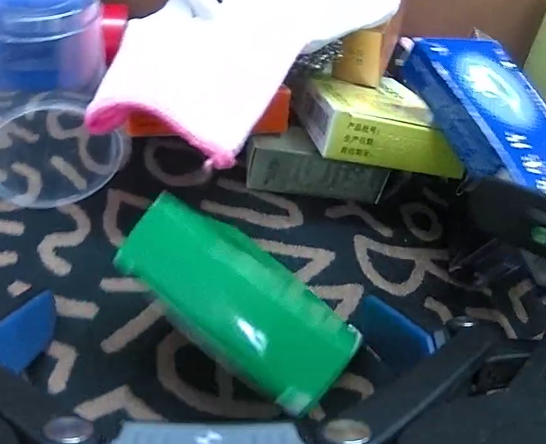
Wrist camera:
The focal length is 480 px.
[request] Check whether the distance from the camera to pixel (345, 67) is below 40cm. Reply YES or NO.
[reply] YES.
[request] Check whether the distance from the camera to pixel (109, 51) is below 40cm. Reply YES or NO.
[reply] YES.
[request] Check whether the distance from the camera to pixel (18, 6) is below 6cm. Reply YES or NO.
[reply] NO.
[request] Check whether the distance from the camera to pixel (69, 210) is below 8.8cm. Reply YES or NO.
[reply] NO.
